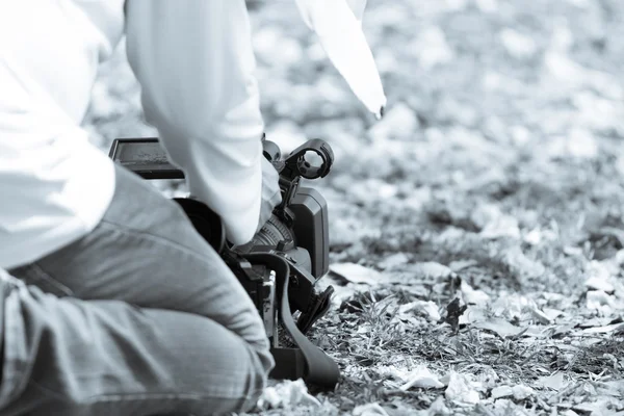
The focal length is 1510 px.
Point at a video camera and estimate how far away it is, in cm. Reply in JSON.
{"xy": [269, 252], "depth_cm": 176.6}
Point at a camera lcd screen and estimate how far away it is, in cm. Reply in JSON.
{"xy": [145, 158], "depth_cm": 182.0}
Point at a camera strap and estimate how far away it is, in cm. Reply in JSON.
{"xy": [306, 351], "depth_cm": 169.0}
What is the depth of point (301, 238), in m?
1.927
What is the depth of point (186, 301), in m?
1.548
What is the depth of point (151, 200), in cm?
155.3
